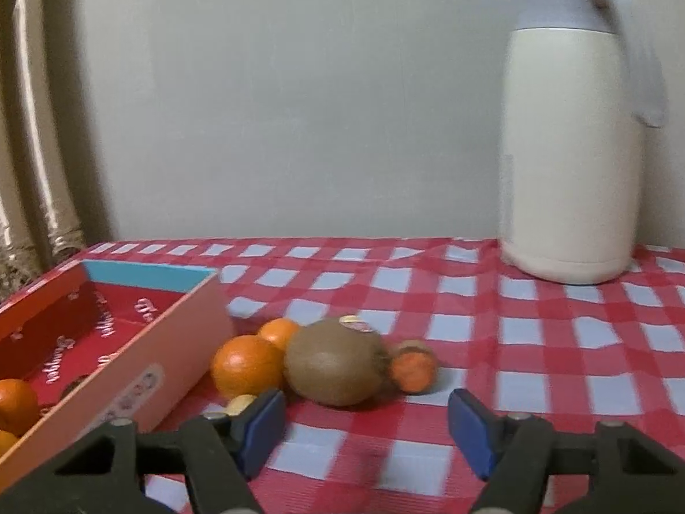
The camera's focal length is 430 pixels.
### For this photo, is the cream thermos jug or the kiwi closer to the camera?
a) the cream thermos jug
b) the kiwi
b)

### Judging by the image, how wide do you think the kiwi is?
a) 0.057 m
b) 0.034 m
a)

